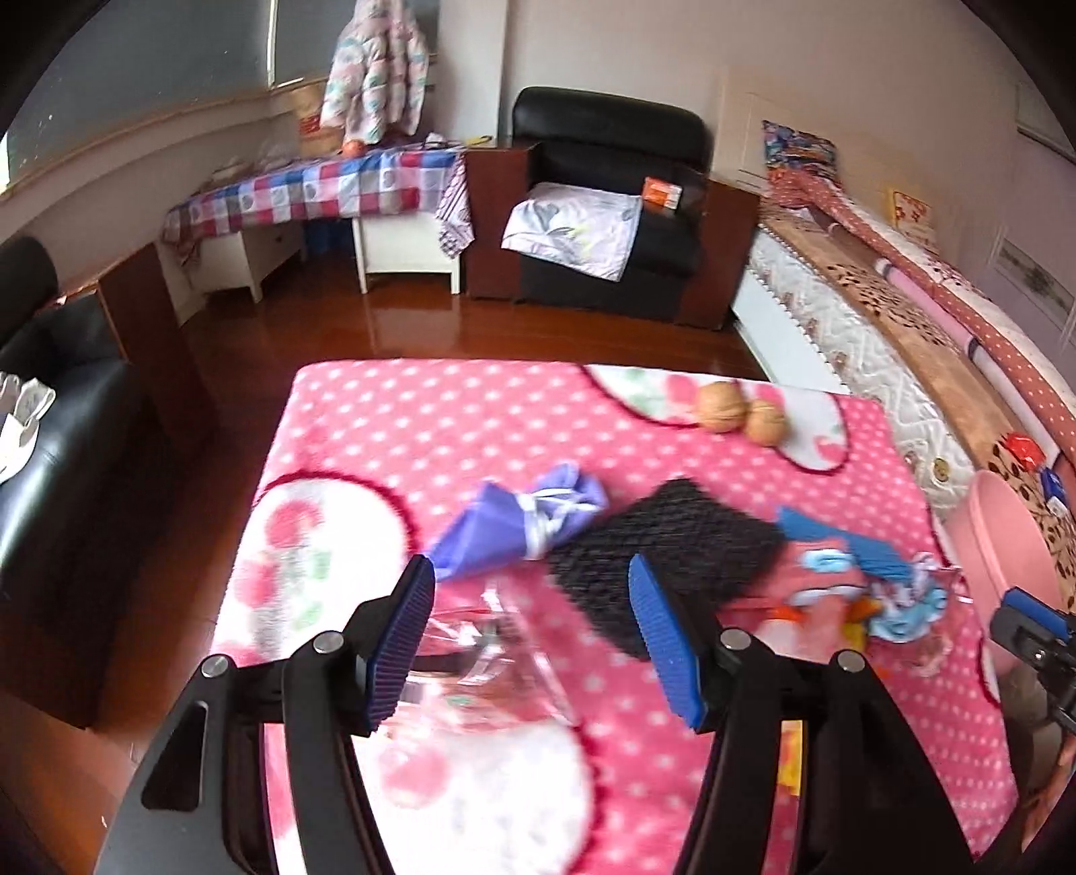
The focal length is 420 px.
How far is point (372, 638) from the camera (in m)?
0.074
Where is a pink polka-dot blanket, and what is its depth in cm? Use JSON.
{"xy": [403, 431], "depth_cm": 24.9}
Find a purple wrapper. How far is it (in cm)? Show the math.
Location: (518, 526)
Edges: (507, 490), (525, 560)
Size in the image = √((525 - 507)² + (560 - 490)²) = 72 px
Real size ≈ 3.3 cm
Depth = focal length × real size / size in the image = 420 × 3.3 / 72 = 19.2 cm
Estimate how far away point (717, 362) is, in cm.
125.3
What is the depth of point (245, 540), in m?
0.182
